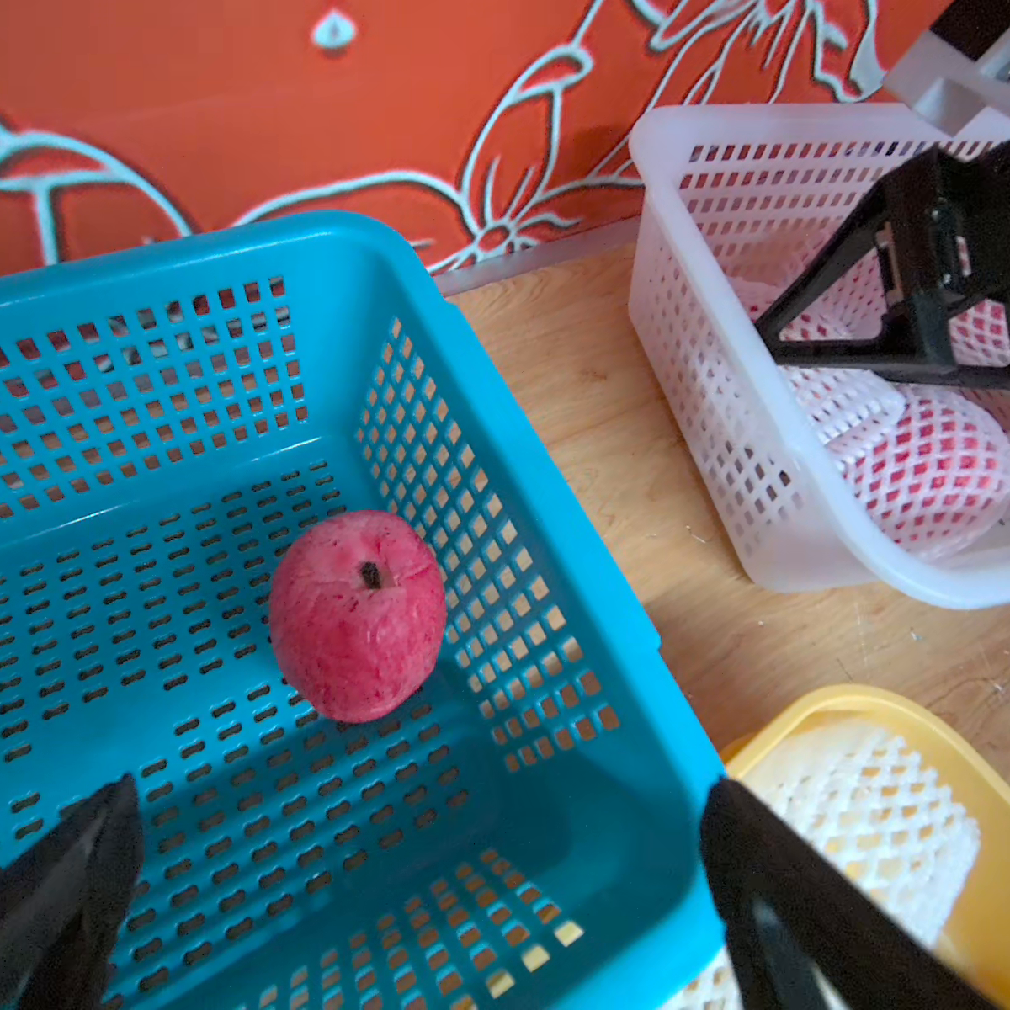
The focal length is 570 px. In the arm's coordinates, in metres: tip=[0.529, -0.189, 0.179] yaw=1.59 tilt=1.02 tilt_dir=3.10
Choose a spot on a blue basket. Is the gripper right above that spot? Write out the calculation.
Blue basket: pixel (129, 263)
Spot straight below the gripper: (382, 838)
Gap right in the picture ≈ -0.105 m
Gap up in the picture ≈ 0.169 m
Picture right, in the arm's axes = (cos(yaw), sin(yaw)) = (cos(1.59), sin(1.59)) = (-0.019, 1.000)
Picture up, in the arm's axes = (-sin(yaw), cos(yaw)) = (-1.000, -0.019)
Move = gap right * picture right + gap up * picture up = -0.105 * (-0.019, 1.000) + 0.169 * (-1.000, -0.019) = (-0.167, -0.108) m
New position = tip + move = (0.529, -0.189) + (-0.167, -0.108) = (0.362, -0.297) m
Distance to move = sqrt((-0.167)^2 + (-0.108)^2) = 0.199 m
Lined up (within 0.02 m)? 0.199 >= 0.02, so no
